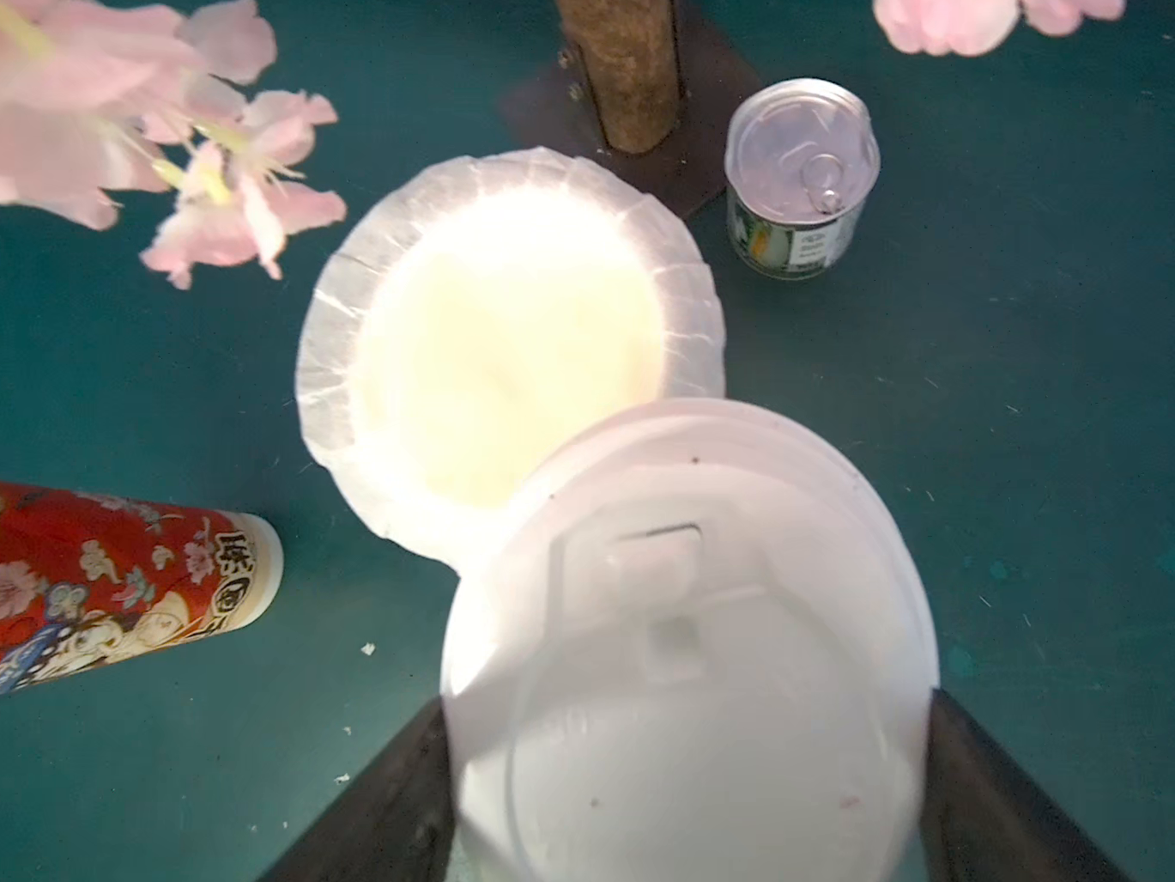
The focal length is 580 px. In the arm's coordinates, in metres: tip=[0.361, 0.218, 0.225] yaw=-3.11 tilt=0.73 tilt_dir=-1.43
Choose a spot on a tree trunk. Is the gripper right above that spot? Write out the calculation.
Tree trunk: pixel (616, 30)
Spot straight below the gripper: (674, 750)
Gap right in the picture ≈ -0.040 m
Gap up in the picture ≈ 0.259 m
Picture right, in the arm's axes = (cos(yaw), sin(yaw)) = (cos(-3.11), sin(-3.11)) = (-1.000, -0.032)
Picture up, in the arm's axes = (-sin(yaw), cos(yaw)) = (0.032, -1.000)
Move = gap right × picture right + gap up × picture up = -0.040 × (-1.000, -0.032) + 0.259 × (0.032, -1.000) = (0.048, -0.258) m
New position = tip + move = (0.361, 0.218) + (0.048, -0.258) = (0.409, -0.040) m
Length of the move = √(0.048² + (-0.258)²) = 0.262 m
Lined up (within 0.02 m)? 0.262 ≥ 0.02, so no
